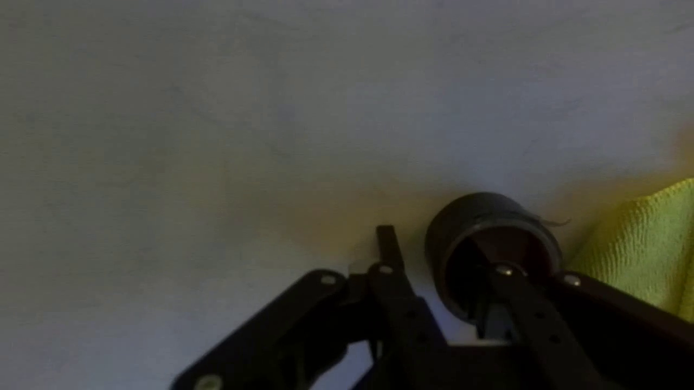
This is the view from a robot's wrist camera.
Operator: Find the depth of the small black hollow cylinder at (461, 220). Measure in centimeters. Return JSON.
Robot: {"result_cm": 15.1}
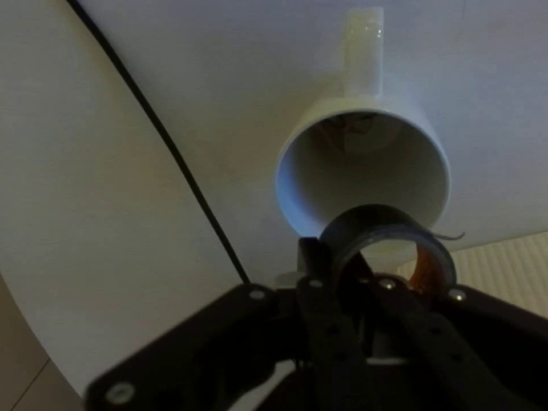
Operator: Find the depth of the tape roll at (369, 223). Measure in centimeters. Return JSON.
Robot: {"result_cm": 15.5}
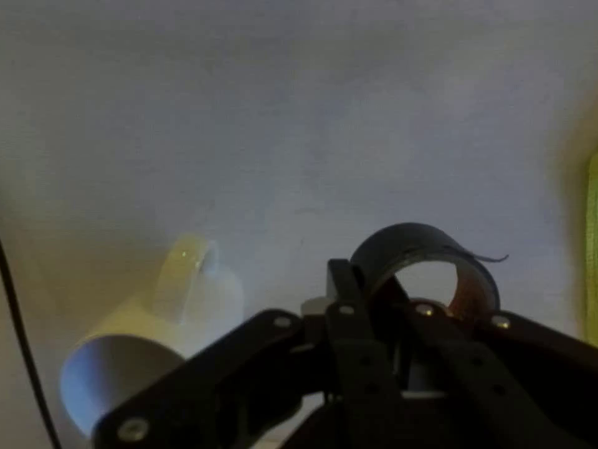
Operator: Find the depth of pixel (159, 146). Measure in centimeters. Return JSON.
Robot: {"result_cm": 28.2}
